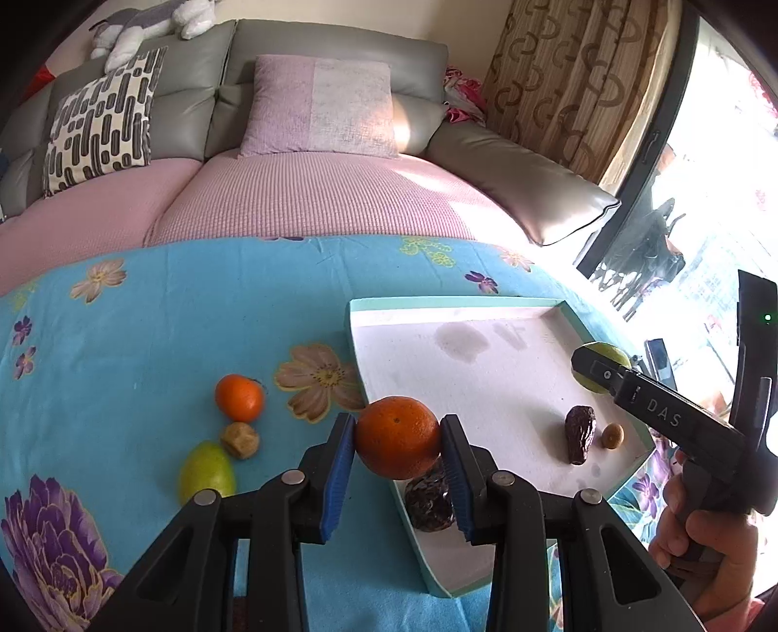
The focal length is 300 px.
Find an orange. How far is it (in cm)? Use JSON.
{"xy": [397, 435], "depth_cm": 10.9}
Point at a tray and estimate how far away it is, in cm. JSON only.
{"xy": [486, 303], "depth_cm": 30.5}
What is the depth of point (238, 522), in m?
0.06
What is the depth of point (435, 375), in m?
0.25
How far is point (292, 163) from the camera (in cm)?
51.0
